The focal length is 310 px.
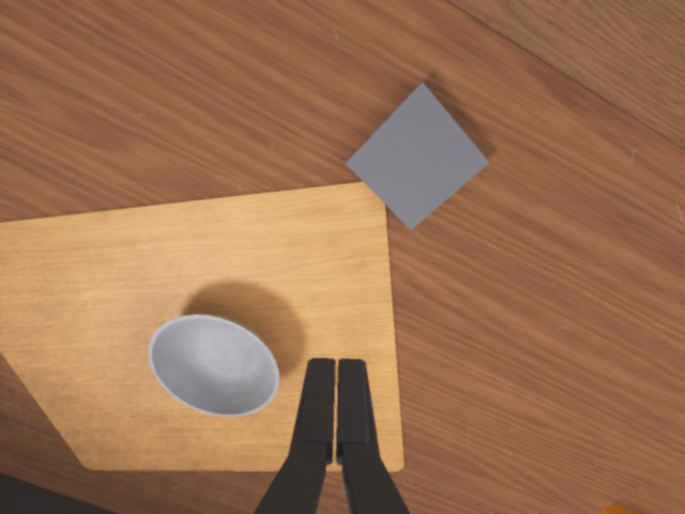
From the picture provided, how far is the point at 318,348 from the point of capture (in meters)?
0.274

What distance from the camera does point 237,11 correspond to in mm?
178

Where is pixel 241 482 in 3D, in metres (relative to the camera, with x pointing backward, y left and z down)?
(-0.370, 0.121, 0.269)

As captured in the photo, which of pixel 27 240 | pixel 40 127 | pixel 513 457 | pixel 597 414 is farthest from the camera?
pixel 513 457

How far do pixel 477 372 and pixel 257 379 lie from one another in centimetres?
19.7

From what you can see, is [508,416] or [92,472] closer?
[508,416]

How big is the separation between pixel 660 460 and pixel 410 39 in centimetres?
43.6

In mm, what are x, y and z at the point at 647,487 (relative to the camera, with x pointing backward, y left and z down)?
(-1487, -1459, 1105)

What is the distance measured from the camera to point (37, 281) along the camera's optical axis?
0.268 m

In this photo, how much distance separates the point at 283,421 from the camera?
0.317m

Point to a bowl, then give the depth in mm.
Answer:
(214, 364), 286 mm

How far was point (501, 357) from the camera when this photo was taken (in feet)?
0.864

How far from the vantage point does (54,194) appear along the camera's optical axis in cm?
23.4

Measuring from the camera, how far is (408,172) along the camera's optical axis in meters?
0.199

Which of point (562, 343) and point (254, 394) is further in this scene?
point (254, 394)

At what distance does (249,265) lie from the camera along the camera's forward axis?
0.802 feet

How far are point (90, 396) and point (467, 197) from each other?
16.22 inches

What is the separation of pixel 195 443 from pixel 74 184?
0.287m

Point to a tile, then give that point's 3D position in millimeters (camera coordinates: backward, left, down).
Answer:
[416, 157], at (-195, -47, -62)
